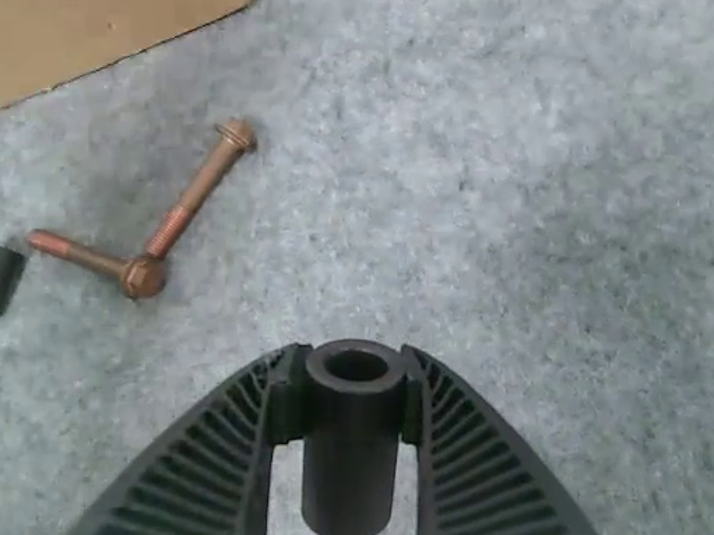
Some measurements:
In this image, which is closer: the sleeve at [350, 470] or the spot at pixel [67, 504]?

the sleeve at [350, 470]

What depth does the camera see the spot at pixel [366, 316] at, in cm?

27.2 centimeters

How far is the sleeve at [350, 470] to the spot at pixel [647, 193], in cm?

19.4 centimeters

